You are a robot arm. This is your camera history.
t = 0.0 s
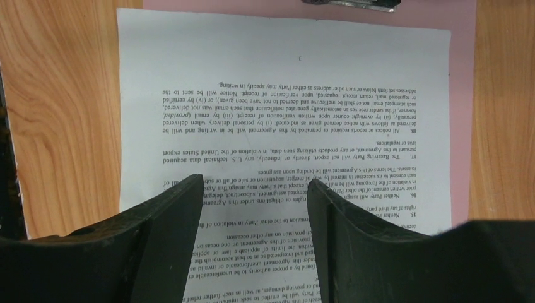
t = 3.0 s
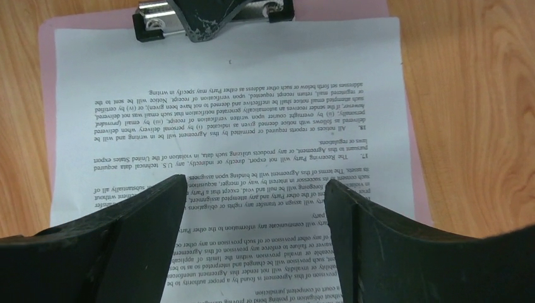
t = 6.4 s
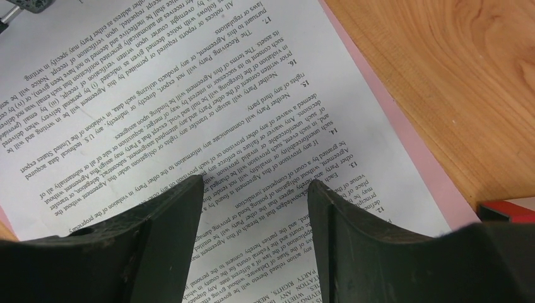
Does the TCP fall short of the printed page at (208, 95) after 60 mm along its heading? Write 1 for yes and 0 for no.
0
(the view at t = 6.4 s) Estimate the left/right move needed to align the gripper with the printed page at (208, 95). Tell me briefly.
For the printed page at (208, 95): 25 mm left.
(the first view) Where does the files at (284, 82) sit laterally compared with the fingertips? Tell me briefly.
Best guess: 18 mm right.
